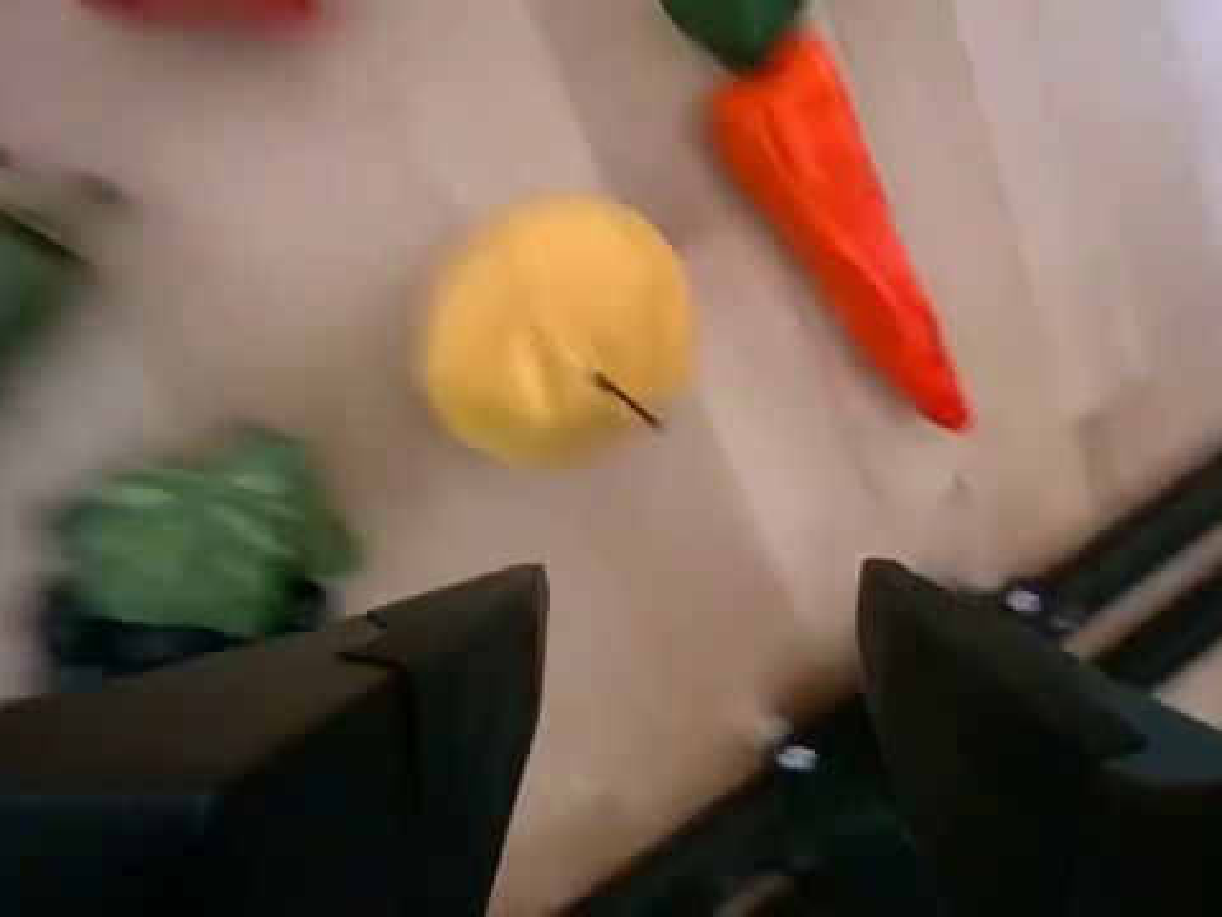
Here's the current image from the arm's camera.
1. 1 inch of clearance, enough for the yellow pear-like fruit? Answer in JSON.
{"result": false}
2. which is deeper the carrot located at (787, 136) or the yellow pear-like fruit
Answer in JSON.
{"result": "carrot"}
